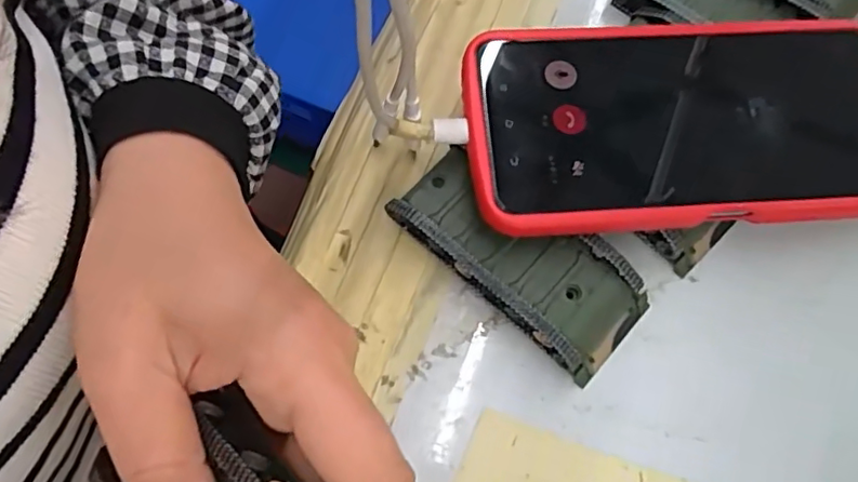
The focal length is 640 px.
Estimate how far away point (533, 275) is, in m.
0.229
